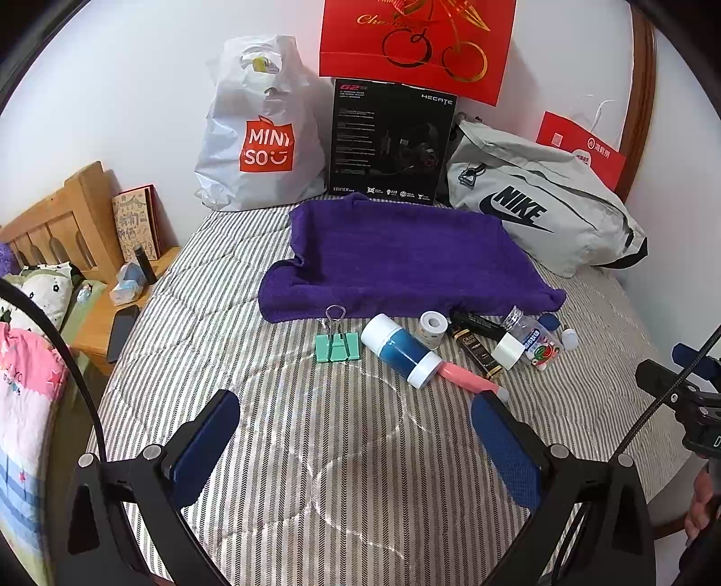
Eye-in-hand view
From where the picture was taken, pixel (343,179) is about 48 centimetres away.
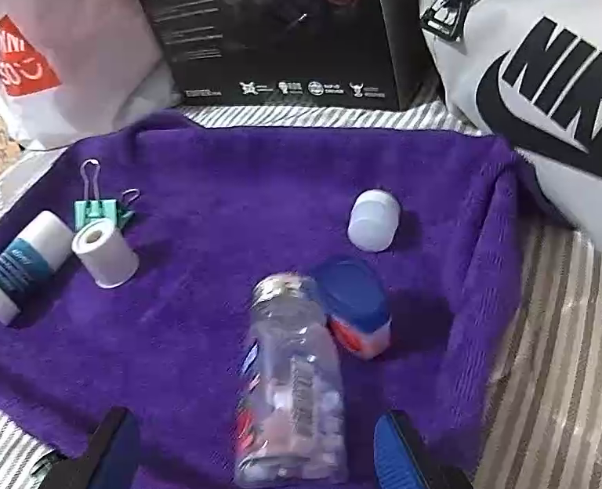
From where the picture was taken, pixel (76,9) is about 34 centimetres away.
